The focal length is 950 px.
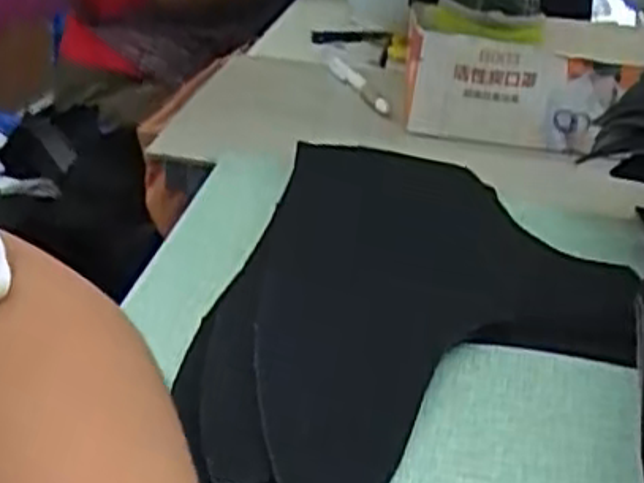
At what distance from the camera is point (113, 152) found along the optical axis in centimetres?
104.2

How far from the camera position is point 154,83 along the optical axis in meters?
1.070

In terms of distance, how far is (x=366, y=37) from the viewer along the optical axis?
34.54 inches

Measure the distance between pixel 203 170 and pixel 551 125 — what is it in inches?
9.99

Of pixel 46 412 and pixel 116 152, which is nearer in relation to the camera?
pixel 46 412

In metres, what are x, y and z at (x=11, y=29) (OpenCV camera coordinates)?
(-0.413, -0.283, 1.279)

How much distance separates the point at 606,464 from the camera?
352 millimetres

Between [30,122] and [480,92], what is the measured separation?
0.566 metres

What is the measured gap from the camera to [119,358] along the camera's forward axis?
0.938 feet

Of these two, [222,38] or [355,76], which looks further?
[222,38]

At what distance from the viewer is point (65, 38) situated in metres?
1.168

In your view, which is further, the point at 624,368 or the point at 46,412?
the point at 624,368

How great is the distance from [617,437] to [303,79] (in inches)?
19.30

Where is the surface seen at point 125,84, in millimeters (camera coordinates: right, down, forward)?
(-227, -182, 1106)

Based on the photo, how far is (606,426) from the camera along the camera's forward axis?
1.229ft

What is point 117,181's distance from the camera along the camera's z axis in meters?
1.043

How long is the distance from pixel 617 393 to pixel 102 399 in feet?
0.758

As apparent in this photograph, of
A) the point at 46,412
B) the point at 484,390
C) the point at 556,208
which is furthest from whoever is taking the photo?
the point at 556,208

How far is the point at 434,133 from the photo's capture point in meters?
0.641

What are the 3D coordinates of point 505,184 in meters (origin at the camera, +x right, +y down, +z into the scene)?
(0.122, -0.038, 0.622)

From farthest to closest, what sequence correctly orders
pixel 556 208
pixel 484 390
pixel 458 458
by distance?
pixel 556 208, pixel 484 390, pixel 458 458

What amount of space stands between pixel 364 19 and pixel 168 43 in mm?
251

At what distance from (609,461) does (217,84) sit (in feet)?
1.917
